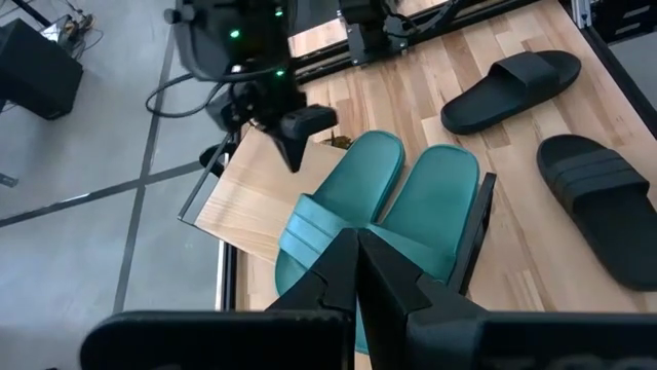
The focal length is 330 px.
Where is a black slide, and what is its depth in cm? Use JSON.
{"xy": [530, 76], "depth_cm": 54.4}
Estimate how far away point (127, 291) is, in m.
1.829
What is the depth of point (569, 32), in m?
0.620
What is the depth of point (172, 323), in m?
0.033
